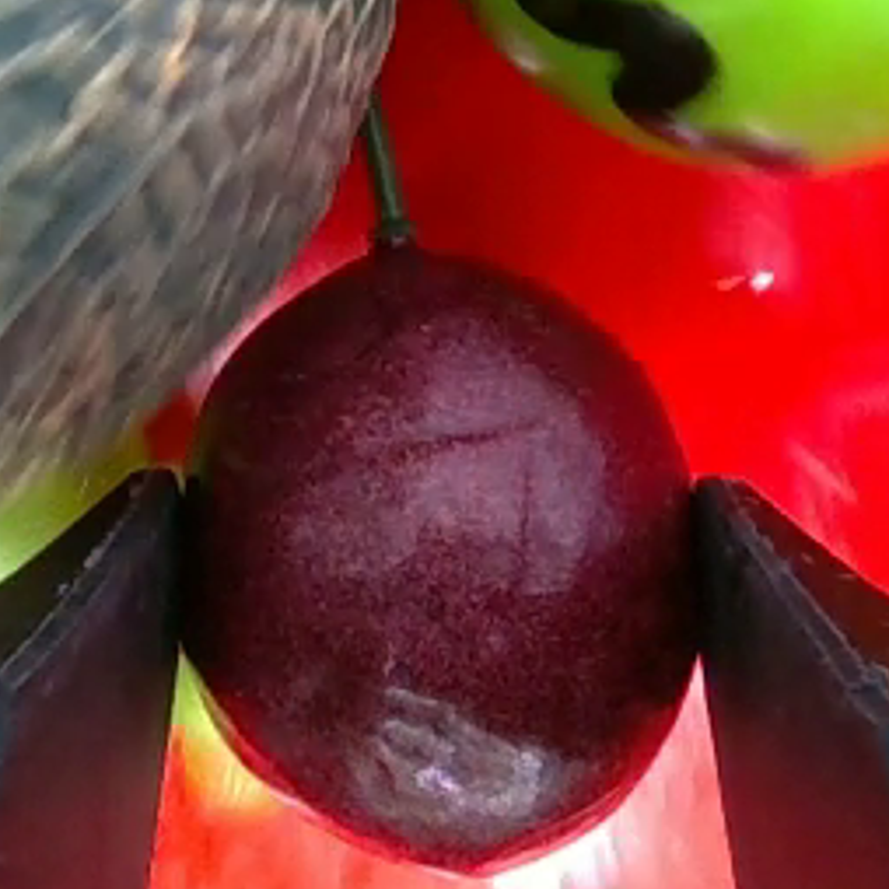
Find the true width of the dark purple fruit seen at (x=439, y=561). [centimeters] 4.9 centimeters
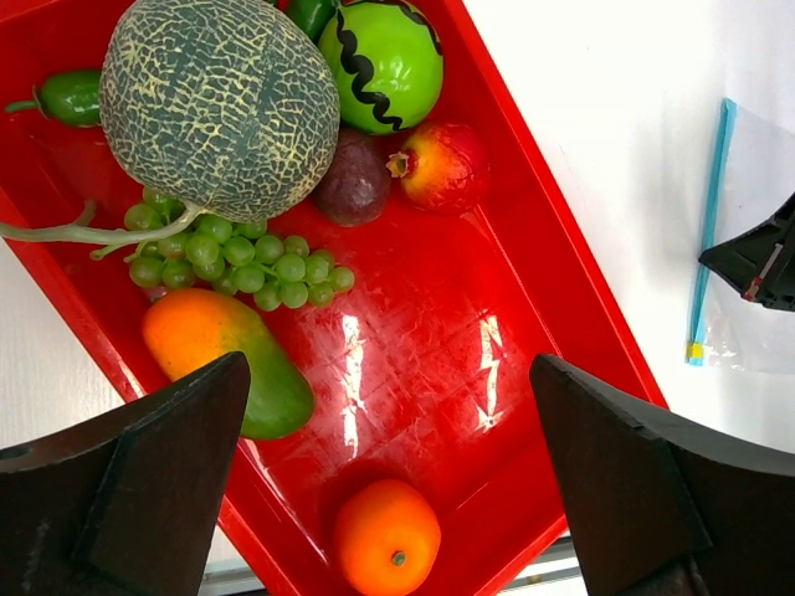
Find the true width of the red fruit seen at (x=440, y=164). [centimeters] 6.0 centimeters
